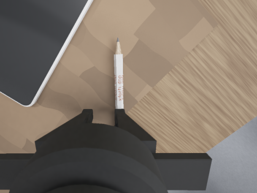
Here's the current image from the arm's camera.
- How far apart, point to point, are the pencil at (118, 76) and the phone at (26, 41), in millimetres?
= 96
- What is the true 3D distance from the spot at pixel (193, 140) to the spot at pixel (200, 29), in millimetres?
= 126
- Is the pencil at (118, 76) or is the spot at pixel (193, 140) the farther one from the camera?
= spot at pixel (193, 140)
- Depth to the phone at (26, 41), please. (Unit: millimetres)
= 134
